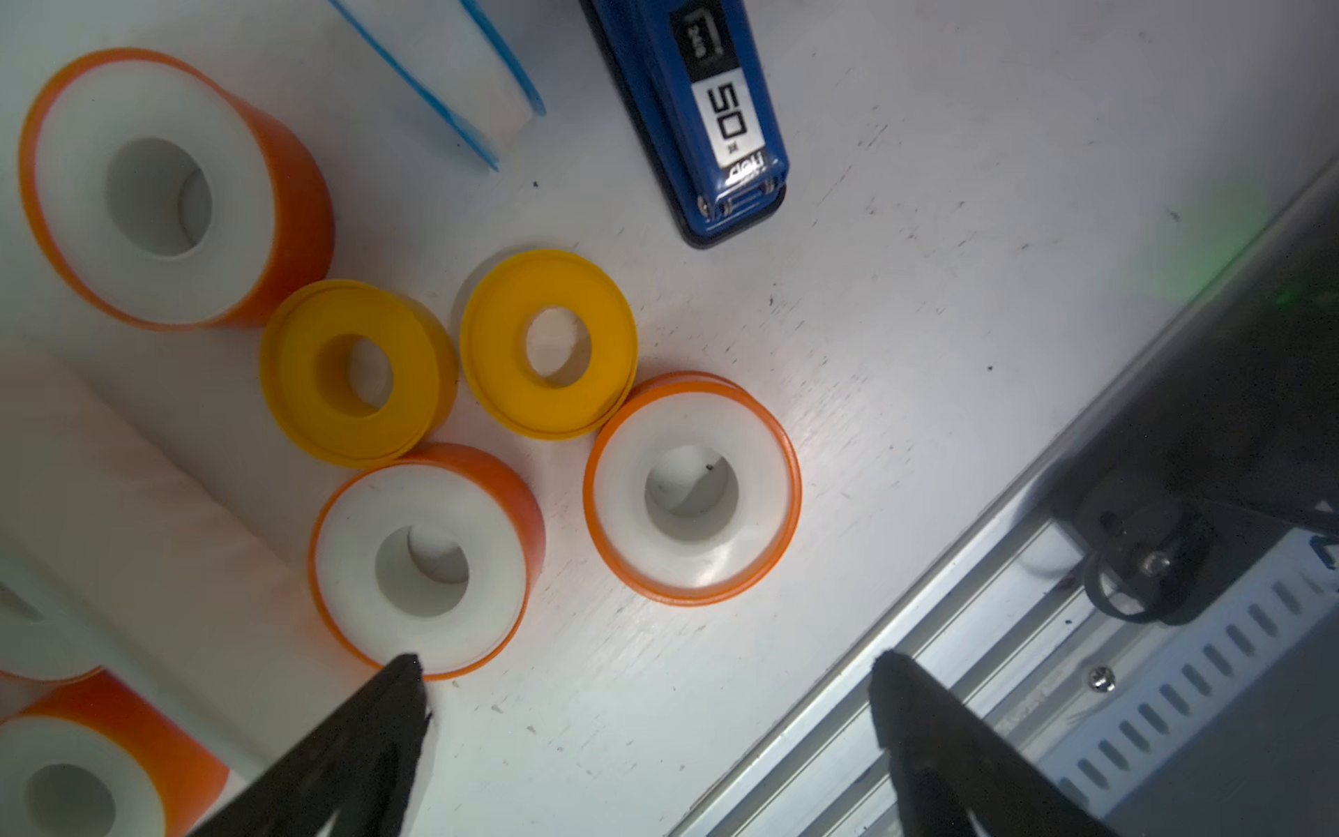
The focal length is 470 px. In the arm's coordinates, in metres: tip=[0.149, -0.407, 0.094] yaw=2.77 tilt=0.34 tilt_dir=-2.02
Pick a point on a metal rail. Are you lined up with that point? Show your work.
Metal rail: at (941, 653)
Going straight down, the gripper lands at: (658, 554)
Error right in the image ≈ 0.114 m
Error up in the image ≈ -0.051 m
Image right, in the arm's axes = (cos(yaw), sin(yaw)) = (cos(2.77), sin(2.77)) = (-0.932, 0.363)
Image up, in the arm's axes = (-sin(yaw), cos(yaw)) = (-0.363, -0.932)
Move = error right * image right + error up * image up = 0.114 * (-0.932, 0.363) + (-0.051) * (-0.363, -0.932) = (-0.088, 0.089) m
New position = tip + move = (0.149, -0.407) + (-0.088, 0.089) = (0.061, -0.318) m
Length of the move = sqrt((-0.088)^2 + 0.089^2) = 0.125 m
Lined up (within 0.02 m)? 0.125 >= 0.02, so no
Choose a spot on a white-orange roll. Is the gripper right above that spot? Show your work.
White-orange roll: at (423, 561)
Going straight down, the gripper lands at: (658, 554)
Error right in the image ≈ -0.086 m
Error up in the image ≈ -0.012 m
Image right, in the arm's axes = (cos(yaw), sin(yaw)) = (cos(2.77), sin(2.77)) = (-0.932, 0.363)
Image up, in the arm's axes = (-sin(yaw), cos(yaw)) = (-0.363, -0.932)
Move = error right * image right + error up * image up = -0.086 * (-0.932, 0.363) + (-0.012) * (-0.363, -0.932) = (0.085, -0.020) m
New position = tip + move = (0.149, -0.407) + (0.085, -0.020) = (0.234, -0.427) m
Length of the move = sqrt(0.085^2 + (-0.020)^2) = 0.087 m
Lined up (within 0.02 m)? 0.087 >= 0.02, so no
